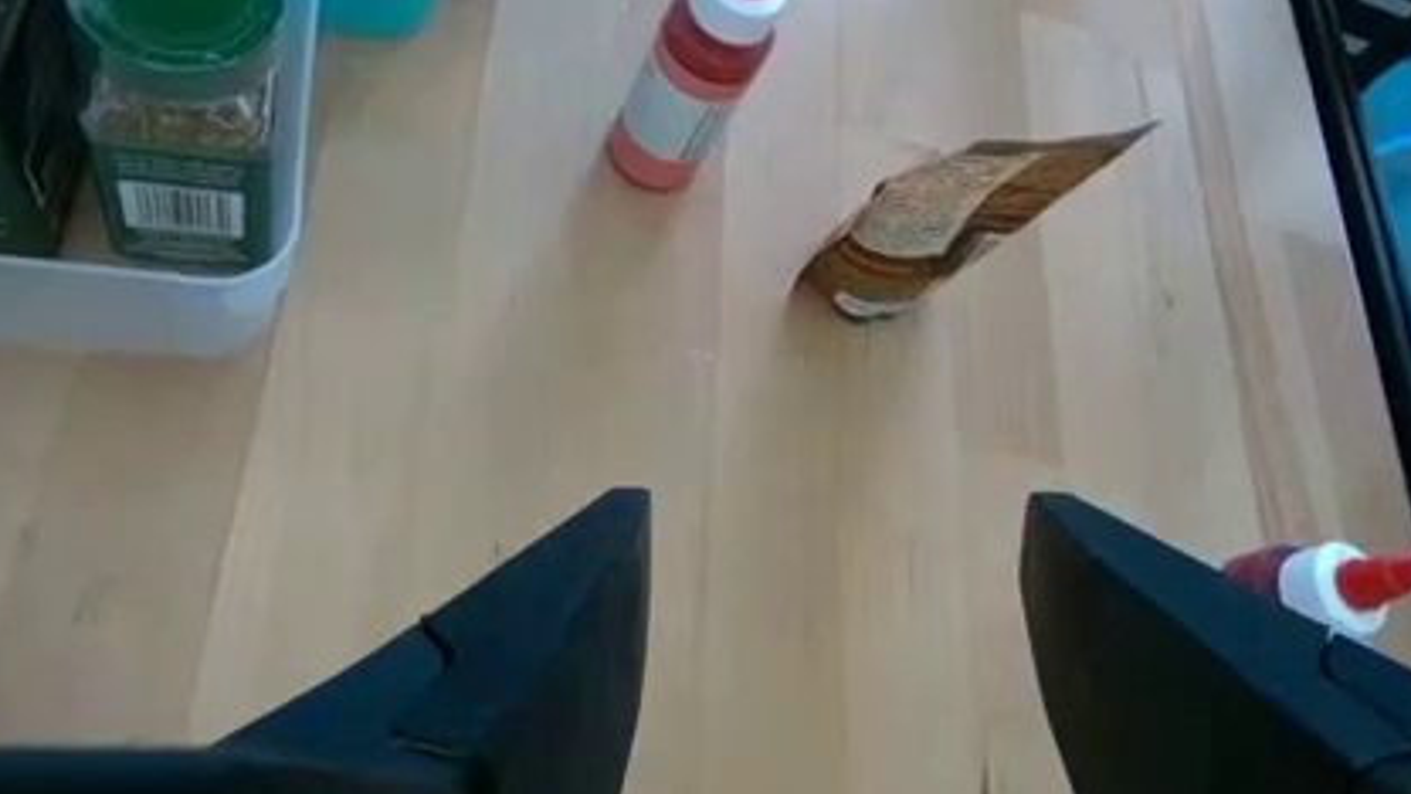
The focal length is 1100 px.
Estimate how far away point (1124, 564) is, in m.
0.086
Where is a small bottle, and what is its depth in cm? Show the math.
Pixel: (703, 62)
Edge pixels: (661, 24), (755, 71)
Apparent span = sqrt((755 - 661)**2 + (71 - 24)**2) = 105 px
True span ~ 3.3 cm
Distance from the camera = focal length * true span / apparent span = 1100 * 3.3 / 105 = 34.6 cm
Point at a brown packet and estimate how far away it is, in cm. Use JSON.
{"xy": [961, 201], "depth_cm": 35.0}
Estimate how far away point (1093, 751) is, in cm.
8.8
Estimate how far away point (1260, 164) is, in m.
0.538
